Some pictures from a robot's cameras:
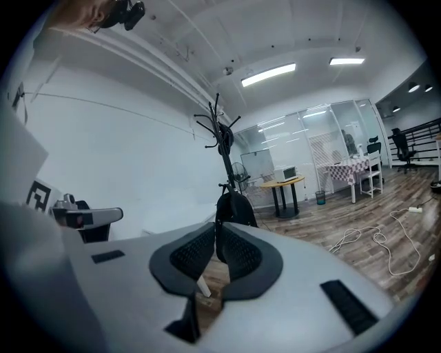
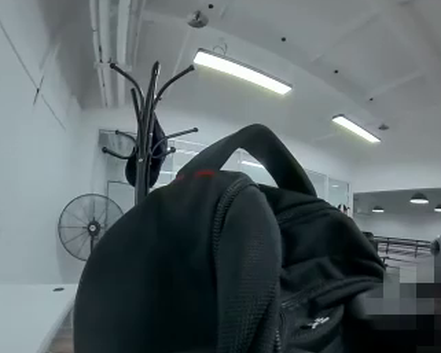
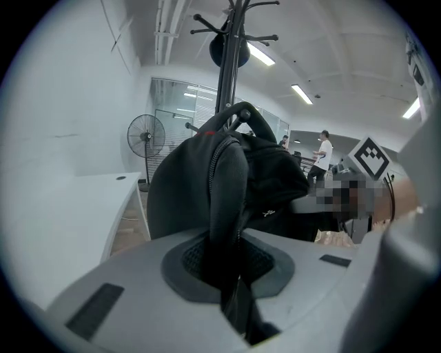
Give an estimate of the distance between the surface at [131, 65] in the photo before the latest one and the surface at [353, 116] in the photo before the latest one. 402.5 cm
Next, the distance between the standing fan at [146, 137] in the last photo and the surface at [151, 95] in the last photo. 109.2 cm
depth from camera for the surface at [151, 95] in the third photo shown 170.6 cm
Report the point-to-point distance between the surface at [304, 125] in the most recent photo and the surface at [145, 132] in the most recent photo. 562.5 cm
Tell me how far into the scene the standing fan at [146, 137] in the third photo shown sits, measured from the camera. 163.8 cm
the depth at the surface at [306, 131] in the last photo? 374.3 cm
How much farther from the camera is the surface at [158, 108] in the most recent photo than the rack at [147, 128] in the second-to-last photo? 126.0 cm
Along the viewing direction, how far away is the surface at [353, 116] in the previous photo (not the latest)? 393.2 cm
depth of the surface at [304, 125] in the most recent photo 359.2 cm
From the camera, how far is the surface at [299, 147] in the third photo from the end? 232.2 cm
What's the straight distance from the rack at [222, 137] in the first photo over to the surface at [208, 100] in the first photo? 174.2 cm
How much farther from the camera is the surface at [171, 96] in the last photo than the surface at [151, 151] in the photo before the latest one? 126.6 cm
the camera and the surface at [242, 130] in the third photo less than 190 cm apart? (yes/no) No
